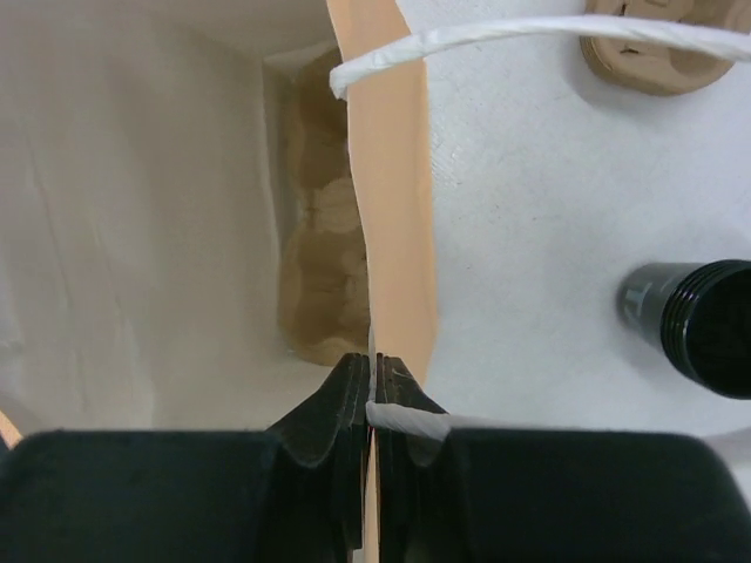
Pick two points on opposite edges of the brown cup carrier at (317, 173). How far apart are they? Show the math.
Real size ≈ 21.1 cm
Opposite edges: (312, 63), (326, 364)
Size in the image = √((326 − 312)² + (364 − 63)²) = 301 px
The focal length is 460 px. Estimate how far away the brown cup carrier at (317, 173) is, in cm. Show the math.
Distance from the camera = focal length × real size / size in the image = 460 × 21.1 / 301 = 32.2 cm
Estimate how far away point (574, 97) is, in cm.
37.9
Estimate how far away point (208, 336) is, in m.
0.294
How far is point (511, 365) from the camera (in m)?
0.417
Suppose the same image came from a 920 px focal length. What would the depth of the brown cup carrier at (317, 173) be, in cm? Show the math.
Distance from the camera = focal length × real size / size in the image = 920 × 21.1 / 301 = 64.5 cm
